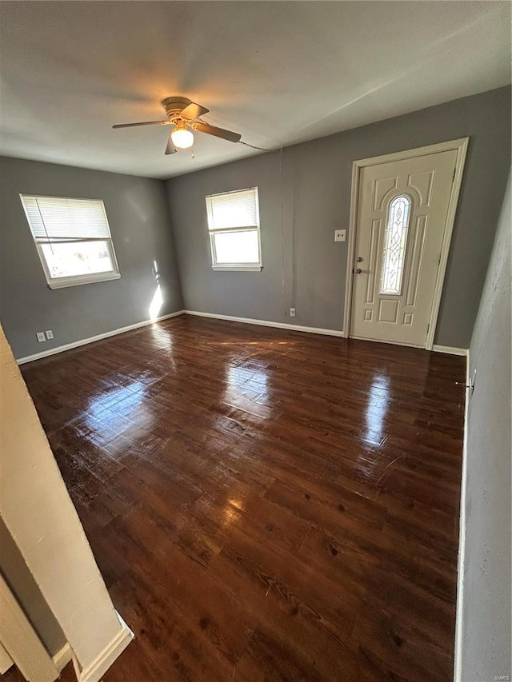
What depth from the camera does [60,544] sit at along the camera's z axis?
76cm

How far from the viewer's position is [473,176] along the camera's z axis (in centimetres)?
253

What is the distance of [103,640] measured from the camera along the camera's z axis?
94 cm

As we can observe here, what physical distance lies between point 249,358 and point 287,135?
257 centimetres

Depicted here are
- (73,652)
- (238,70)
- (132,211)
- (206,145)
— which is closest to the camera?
(73,652)

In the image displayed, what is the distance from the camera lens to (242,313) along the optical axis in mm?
4730

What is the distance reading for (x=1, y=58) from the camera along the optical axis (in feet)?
5.22

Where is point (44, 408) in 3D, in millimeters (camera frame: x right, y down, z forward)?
(-1975, 627, 2559)

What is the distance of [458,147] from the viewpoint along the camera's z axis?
8.30 ft

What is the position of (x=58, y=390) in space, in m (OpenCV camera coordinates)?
(-2.07, 0.52, 2.87)

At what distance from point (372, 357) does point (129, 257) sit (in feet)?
13.3

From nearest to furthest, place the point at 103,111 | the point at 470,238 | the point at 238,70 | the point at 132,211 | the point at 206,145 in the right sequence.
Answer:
the point at 238,70 → the point at 103,111 → the point at 470,238 → the point at 206,145 → the point at 132,211

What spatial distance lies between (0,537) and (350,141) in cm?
397

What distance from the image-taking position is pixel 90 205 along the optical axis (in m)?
3.98

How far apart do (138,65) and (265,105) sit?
1064 millimetres

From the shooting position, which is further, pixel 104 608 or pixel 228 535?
pixel 228 535

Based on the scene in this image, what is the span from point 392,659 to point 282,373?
2.10 m

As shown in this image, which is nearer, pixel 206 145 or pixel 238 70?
pixel 238 70

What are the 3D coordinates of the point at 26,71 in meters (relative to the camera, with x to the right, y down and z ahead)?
(-1.43, -1.69, 1.72)

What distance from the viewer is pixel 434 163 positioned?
2.69 m

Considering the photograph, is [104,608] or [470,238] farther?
[470,238]

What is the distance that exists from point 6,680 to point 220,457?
116cm

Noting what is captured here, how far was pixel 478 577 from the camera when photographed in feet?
2.76
